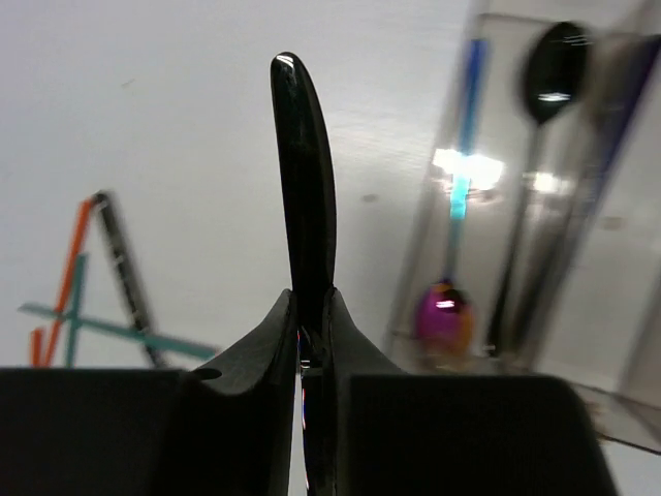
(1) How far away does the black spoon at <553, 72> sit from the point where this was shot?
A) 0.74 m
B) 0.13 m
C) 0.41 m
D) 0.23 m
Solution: D
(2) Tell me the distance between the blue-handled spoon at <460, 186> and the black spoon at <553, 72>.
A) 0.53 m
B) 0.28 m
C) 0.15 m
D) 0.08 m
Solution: D
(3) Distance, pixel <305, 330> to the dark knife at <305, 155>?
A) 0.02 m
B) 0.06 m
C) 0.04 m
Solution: B
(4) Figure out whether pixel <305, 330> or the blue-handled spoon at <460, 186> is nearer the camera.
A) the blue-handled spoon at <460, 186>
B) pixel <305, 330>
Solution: B
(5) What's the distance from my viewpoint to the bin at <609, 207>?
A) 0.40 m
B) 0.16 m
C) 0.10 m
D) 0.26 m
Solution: D
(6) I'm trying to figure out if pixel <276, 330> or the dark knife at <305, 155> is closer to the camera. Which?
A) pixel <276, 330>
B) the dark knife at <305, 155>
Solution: A
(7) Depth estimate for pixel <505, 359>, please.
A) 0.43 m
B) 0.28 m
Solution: B
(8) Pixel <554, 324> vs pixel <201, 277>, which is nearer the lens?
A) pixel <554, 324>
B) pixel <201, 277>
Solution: A
